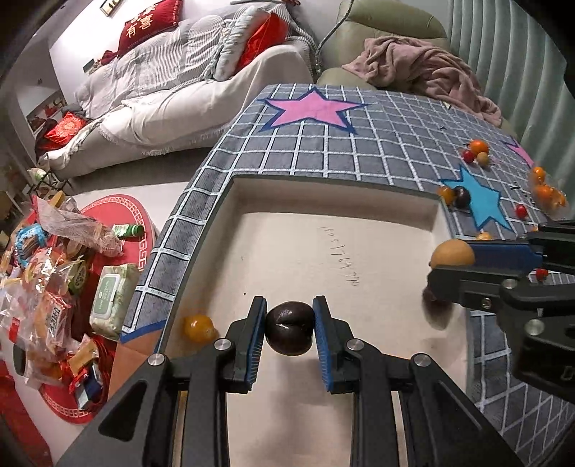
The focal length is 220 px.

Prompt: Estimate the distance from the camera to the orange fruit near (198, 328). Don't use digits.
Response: fourteen centimetres

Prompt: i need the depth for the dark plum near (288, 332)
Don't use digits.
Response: ten centimetres

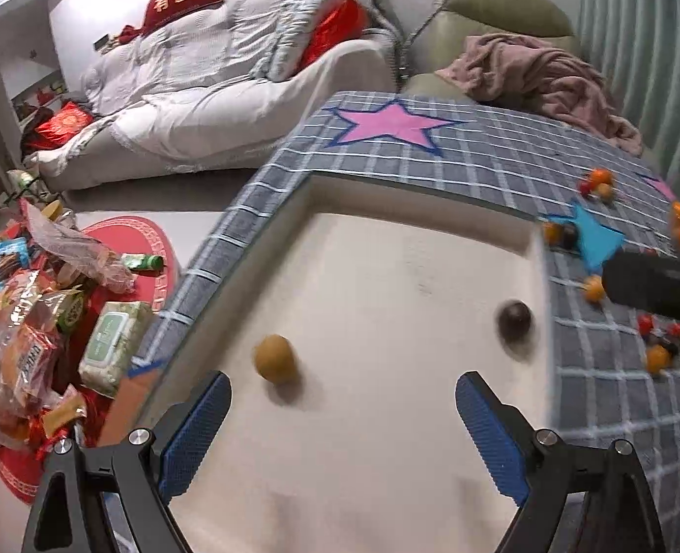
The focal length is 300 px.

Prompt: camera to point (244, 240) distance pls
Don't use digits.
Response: twenty-six centimetres

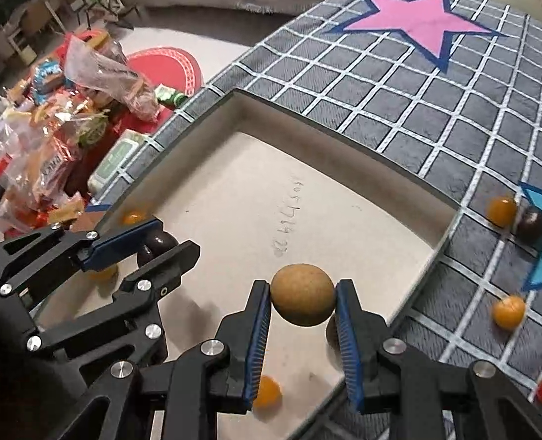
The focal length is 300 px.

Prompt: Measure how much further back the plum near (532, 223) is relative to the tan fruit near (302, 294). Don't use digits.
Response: four centimetres

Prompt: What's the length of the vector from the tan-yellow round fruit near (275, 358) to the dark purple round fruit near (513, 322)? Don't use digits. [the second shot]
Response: fifteen centimetres

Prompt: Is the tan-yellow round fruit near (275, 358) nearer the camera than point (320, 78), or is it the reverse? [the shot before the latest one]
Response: the tan-yellow round fruit near (275, 358)

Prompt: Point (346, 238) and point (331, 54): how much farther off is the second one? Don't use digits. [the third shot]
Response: nine centimetres

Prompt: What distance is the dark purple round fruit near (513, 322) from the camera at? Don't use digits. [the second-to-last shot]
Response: seventeen centimetres

